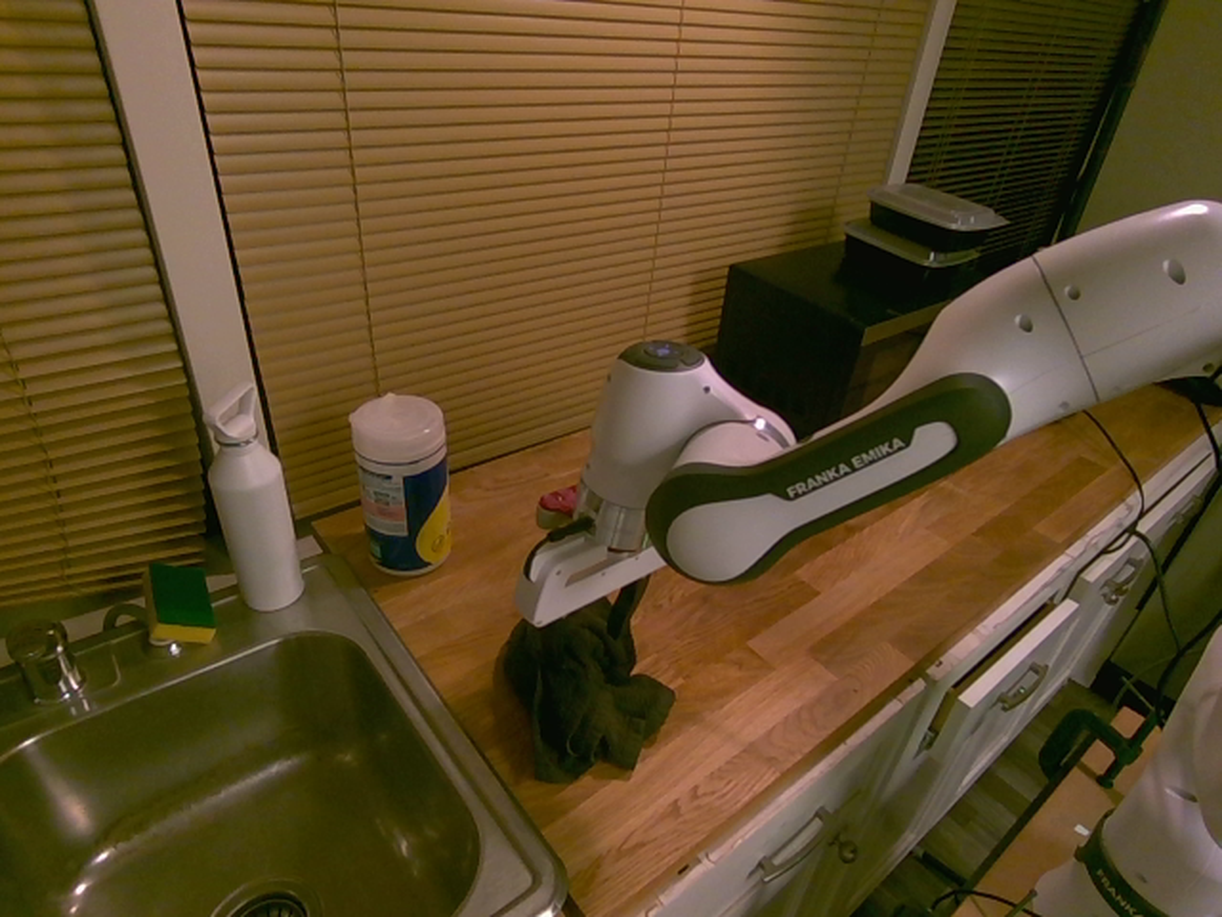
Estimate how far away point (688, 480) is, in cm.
54.6
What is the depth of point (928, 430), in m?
0.488
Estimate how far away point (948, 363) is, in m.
0.492
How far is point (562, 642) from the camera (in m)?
0.743
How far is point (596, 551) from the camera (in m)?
0.682
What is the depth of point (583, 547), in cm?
67.5
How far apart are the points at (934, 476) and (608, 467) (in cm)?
26.1
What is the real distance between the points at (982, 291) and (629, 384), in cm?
26.1
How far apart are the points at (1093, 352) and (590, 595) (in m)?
0.445
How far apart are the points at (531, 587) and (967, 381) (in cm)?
38.7
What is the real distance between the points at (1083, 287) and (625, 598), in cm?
50.1
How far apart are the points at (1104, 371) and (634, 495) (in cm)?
34.8
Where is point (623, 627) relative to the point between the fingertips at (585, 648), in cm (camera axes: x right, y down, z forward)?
4.1, -2.0, 0.9
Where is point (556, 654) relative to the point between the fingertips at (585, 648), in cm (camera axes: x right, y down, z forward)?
-2.6, -0.8, -5.5
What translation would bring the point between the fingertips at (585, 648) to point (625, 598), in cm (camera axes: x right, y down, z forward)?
4.2, -5.4, -0.5
